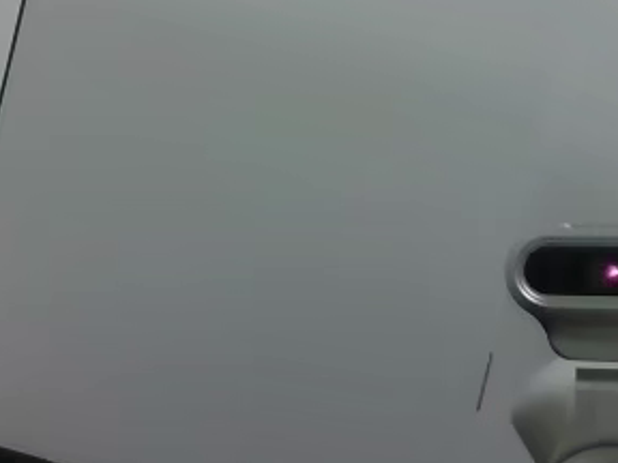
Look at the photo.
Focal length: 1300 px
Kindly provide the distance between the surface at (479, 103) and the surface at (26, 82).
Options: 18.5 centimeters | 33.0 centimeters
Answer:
33.0 centimeters
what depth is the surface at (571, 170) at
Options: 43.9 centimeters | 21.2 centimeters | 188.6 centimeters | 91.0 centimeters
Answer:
91.0 centimeters
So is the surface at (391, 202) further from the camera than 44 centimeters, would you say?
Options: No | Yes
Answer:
Yes
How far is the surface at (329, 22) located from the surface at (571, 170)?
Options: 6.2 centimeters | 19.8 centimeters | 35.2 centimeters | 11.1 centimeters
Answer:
19.8 centimeters
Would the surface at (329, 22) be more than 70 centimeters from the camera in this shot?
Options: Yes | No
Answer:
Yes
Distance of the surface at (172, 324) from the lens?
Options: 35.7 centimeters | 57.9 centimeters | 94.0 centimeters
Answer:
94.0 centimeters
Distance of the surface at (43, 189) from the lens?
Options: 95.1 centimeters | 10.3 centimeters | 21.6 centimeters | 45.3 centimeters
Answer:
95.1 centimeters
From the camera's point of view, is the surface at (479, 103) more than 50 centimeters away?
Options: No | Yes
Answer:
Yes
